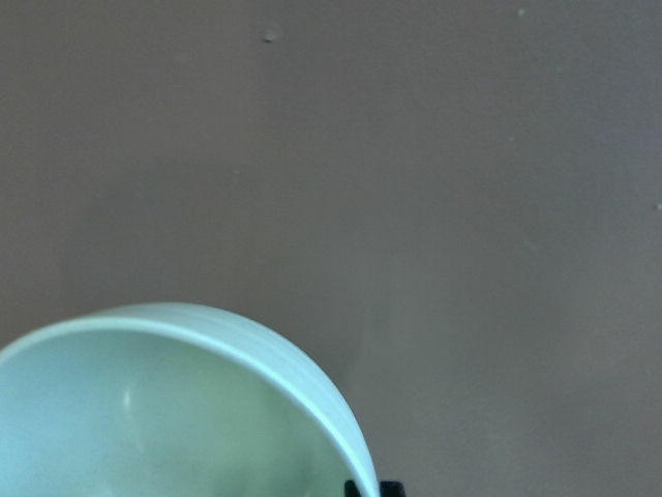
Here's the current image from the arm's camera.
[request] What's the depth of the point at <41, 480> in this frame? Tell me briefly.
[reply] It's about 16.1 cm away.
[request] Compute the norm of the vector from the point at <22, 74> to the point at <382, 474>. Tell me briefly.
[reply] Just about 21.3 cm.
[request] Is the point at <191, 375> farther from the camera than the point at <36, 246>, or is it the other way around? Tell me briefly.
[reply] The point at <36, 246> is further away.
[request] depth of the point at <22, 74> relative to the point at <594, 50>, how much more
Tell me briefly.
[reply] It's 3.7 cm farther away.
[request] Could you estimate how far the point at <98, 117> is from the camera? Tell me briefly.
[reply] The camera is 17.9 cm from the point at <98, 117>.
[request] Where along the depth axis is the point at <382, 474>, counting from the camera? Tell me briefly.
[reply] Around 20.1 cm.
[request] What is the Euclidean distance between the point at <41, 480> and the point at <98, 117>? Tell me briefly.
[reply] I'd say 12.9 cm.
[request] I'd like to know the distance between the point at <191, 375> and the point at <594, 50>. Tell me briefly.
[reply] It comes to 16.7 cm.
